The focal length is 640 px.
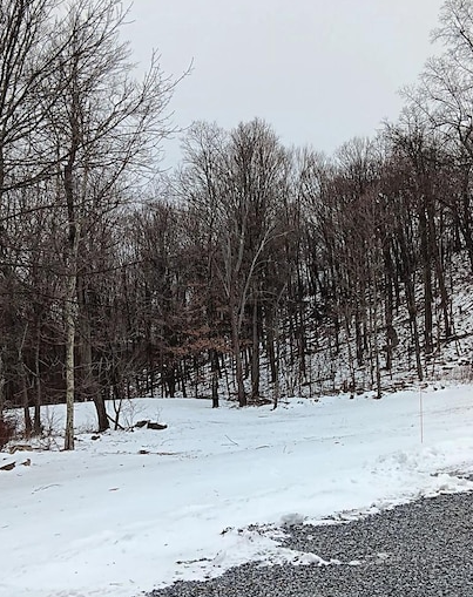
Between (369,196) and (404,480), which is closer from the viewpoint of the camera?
(404,480)

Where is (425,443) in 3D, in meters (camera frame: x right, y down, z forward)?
(2.79, 2.15, 9.31)

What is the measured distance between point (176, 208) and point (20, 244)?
22367 millimetres

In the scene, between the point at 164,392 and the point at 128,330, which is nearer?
the point at 128,330

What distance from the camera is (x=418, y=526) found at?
5304 mm

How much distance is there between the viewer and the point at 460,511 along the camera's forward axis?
5.67 meters

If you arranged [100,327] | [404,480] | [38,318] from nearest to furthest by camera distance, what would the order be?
[404,480], [38,318], [100,327]

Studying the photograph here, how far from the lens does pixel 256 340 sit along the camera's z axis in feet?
97.2

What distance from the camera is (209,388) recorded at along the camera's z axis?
125 ft

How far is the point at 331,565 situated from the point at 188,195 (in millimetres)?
27431

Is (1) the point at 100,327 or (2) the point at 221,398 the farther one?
(2) the point at 221,398

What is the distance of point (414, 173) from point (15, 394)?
22.7 metres

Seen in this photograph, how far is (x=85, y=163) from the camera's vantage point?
8.72 metres

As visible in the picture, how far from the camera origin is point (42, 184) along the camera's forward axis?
9.47 metres

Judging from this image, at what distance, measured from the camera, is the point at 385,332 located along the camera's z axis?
32.3m

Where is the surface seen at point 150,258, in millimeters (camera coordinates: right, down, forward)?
(-1124, -524, 8588)

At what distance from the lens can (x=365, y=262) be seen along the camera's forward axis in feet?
92.1

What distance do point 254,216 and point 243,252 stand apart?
1929mm

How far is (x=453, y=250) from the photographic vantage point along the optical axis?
39.3 metres

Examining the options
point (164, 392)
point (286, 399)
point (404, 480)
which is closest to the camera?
point (404, 480)

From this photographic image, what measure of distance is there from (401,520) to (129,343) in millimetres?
22126

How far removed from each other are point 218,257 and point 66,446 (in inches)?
638

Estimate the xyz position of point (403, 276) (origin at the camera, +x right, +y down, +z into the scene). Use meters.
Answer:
(9.70, -1.29, 36.88)
